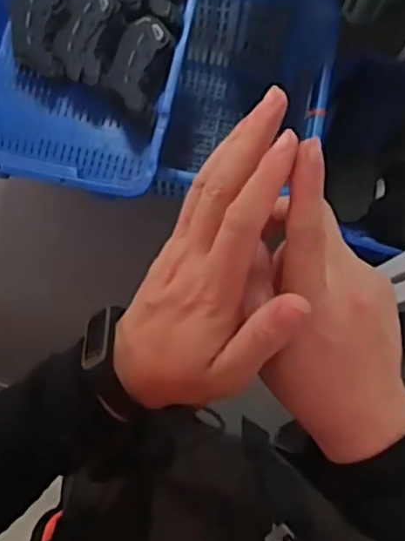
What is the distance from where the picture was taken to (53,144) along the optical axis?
134.2 centimetres

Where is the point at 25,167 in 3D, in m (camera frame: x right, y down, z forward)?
(-0.329, -0.190, 1.164)

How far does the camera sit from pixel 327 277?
0.347 m

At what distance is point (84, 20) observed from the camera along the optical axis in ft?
4.209

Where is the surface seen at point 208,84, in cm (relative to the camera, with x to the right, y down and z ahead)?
(1.8, -52.1, 176.7)

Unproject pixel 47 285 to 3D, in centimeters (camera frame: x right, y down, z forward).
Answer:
(-47.6, 4.5, 196.3)

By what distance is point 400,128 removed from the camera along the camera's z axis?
154.3 centimetres

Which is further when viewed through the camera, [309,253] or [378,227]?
[378,227]

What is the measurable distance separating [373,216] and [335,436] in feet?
4.268

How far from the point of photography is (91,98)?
132.0cm

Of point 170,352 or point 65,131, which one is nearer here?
point 170,352

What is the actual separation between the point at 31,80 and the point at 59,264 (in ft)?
2.491

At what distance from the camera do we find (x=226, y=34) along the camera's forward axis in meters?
1.702

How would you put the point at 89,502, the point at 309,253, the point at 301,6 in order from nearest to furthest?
the point at 309,253, the point at 89,502, the point at 301,6

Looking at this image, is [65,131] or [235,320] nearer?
[235,320]

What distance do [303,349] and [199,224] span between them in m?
0.086

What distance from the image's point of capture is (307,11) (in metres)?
1.471

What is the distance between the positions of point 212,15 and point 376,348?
1.417 m

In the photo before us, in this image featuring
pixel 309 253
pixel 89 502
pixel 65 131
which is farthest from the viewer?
pixel 65 131

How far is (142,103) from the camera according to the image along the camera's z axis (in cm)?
123.2

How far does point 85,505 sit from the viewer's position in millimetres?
557

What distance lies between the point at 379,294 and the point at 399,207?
128.2 centimetres

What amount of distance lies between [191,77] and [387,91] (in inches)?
20.39
